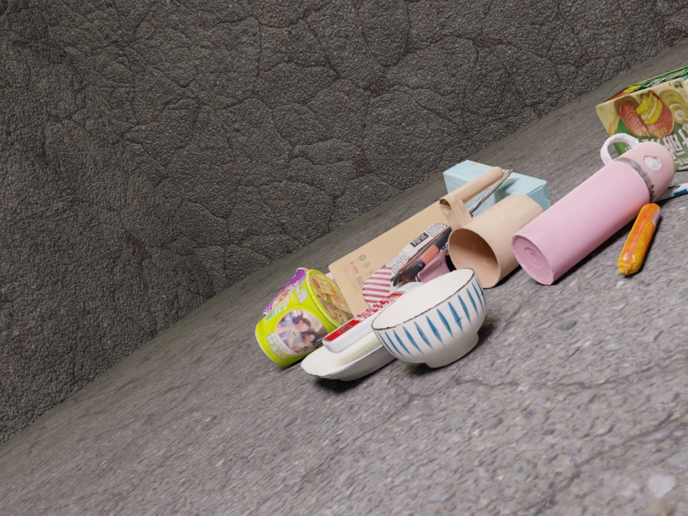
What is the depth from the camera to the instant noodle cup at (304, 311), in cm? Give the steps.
Opposite edges: (262, 350), (336, 284)
Physical span parallel to the image plane ≈ 14.8 cm
Apparent span = √((336 - 262)² + (350 - 284)²) = 99 px
Focal length ≈ 680 px
Depth = focal length × physical span / apparent span = 680 × 14.8 / 99 = 101.7 cm
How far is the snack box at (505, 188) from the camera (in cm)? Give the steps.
Opposite edges: (446, 190), (547, 181)
Physical span parallel to the image plane ≈ 14.3 cm
Apparent span = √((547 - 446)² + (190 - 181)²) = 101 px
Depth = focal length × physical span / apparent span = 680 × 14.3 / 101 = 96.3 cm
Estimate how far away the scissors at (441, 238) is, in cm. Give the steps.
Opposite edges: (503, 170), (395, 287)
Physical span parallel to the image plane ≈ 21.1 cm
Apparent span = √((503 - 395)² + (287 - 170)²) = 159 px
Depth = focal length × physical span / apparent span = 680 × 21.1 / 159 = 90.2 cm
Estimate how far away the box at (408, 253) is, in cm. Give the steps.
Opposite edges: (364, 300), (441, 223)
Physical span parallel to the image plane ≈ 15.1 cm
Apparent span = √((441 - 364)² + (300 - 223)²) = 109 px
Depth = focal length × physical span / apparent span = 680 × 15.1 / 109 = 94.2 cm
